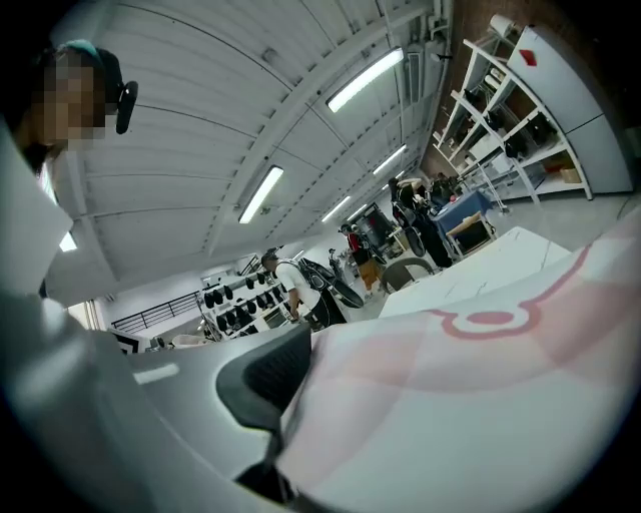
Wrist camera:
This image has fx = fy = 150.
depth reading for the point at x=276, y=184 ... 262 cm.
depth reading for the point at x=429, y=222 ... 175 cm.
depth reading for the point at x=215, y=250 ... 308 cm.
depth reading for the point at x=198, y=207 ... 189 cm.
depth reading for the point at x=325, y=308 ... 152 cm.
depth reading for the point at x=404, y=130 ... 298 cm.
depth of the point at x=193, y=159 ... 127 cm.
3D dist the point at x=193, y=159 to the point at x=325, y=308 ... 223 cm.
